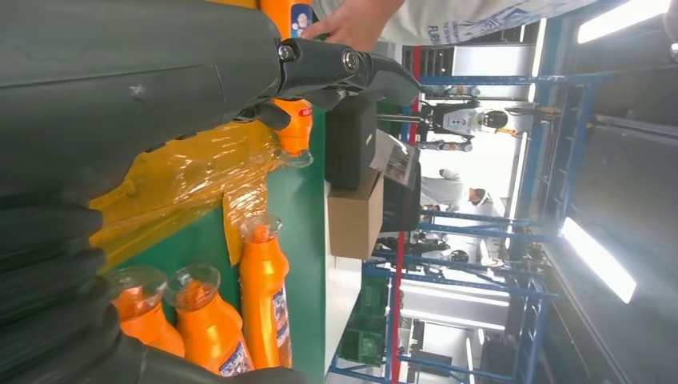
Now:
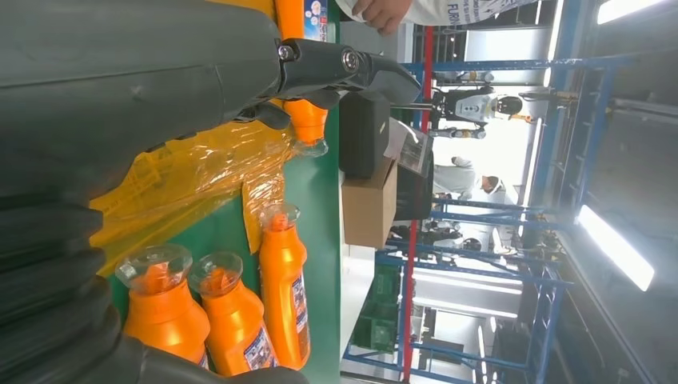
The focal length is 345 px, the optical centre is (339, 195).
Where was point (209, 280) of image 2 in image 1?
[184, 293]
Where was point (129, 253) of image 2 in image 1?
hidden
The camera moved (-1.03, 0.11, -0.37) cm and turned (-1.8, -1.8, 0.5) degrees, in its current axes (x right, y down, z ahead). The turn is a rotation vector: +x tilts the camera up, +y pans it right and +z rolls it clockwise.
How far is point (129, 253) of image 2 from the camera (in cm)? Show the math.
In image 1: hidden, so can't triangulate
Depth ≈ 32.2 cm
